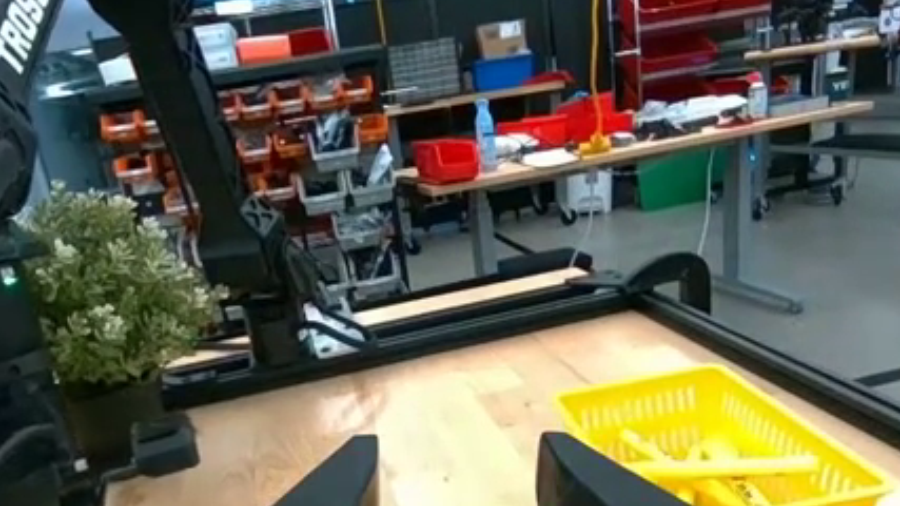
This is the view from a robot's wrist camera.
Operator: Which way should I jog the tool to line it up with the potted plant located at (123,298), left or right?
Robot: left
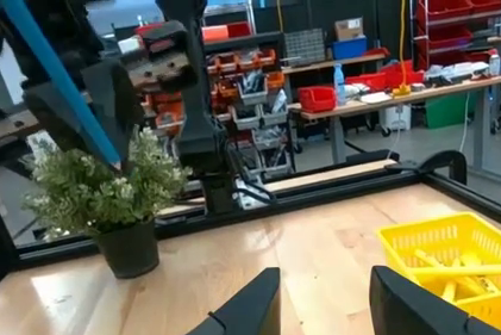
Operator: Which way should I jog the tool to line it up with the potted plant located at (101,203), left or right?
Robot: left
